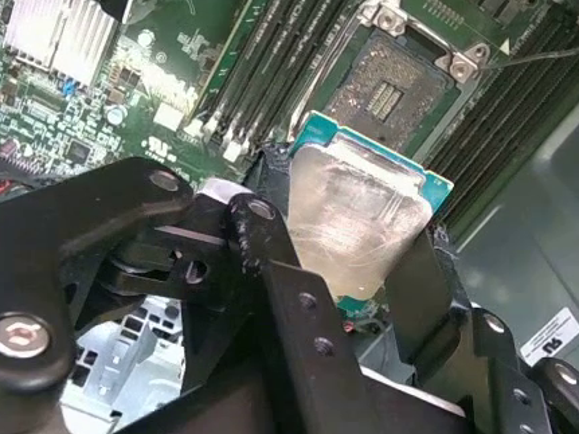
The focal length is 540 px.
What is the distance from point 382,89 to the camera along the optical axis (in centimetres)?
28.2

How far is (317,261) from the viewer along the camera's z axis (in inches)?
5.95

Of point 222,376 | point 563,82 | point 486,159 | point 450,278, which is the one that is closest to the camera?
point 222,376

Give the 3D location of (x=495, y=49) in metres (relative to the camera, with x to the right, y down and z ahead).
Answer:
(0.105, -0.086, 0.272)

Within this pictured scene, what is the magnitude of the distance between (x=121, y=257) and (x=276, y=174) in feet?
0.15

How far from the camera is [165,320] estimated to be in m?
0.37

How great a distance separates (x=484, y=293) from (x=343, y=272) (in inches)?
6.32

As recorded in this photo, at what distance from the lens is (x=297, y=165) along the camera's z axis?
0.14 meters

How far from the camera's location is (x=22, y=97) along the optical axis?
0.965 ft

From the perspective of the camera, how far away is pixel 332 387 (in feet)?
0.23

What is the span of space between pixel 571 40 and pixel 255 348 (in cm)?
25.6

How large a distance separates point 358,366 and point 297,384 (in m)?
0.01

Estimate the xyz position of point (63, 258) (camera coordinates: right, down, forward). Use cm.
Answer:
(-3.2, 0.6, 7.6)

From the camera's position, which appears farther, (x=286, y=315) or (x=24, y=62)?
(x=24, y=62)

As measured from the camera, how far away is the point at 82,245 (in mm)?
80

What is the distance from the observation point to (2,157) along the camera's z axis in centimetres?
31.0

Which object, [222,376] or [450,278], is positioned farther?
[450,278]

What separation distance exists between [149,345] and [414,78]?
19.8cm

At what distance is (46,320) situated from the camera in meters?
0.06

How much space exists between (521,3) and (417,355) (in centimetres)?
21.1

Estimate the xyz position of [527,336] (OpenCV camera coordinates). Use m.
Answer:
(0.110, 0.055, 0.239)

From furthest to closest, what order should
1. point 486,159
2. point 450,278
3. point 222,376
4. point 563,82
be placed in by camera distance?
point 486,159 > point 563,82 > point 450,278 > point 222,376

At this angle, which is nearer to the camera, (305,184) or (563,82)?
(305,184)
